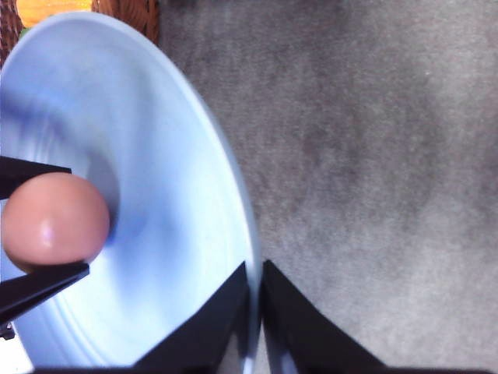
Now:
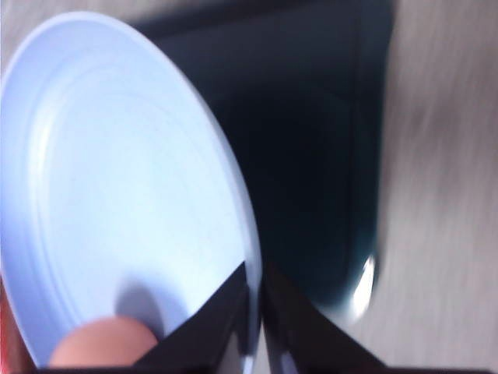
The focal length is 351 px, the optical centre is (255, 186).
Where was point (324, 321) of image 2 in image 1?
on the gripper
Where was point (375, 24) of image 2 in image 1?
out of view
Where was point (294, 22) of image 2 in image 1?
out of view
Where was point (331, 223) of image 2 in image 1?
out of view
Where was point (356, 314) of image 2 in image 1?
out of view
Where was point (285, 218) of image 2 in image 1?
out of view
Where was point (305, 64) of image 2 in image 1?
out of view
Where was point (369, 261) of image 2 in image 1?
out of view
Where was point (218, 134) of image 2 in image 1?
moved
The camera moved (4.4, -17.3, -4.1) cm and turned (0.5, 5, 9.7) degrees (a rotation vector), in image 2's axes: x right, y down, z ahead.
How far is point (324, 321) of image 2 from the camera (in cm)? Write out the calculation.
In image 1: it moves with the camera, so can't triangulate
Estimated depth ≈ 8.2 cm
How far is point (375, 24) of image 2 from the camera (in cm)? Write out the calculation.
In image 1: out of view, so can't triangulate
Estimated depth ≈ 15.3 cm
